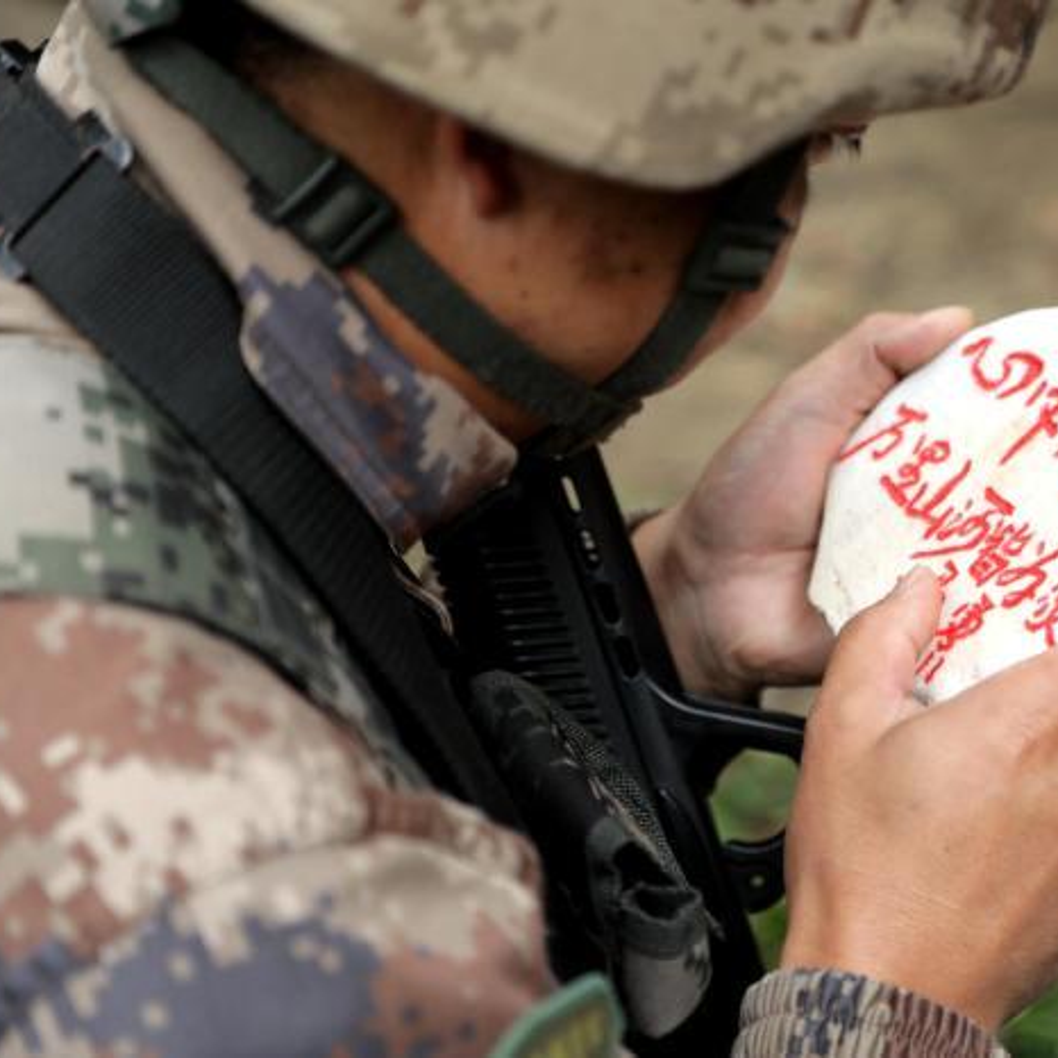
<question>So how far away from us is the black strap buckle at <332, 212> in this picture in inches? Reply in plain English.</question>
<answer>Estimated at 38 in.</answer>
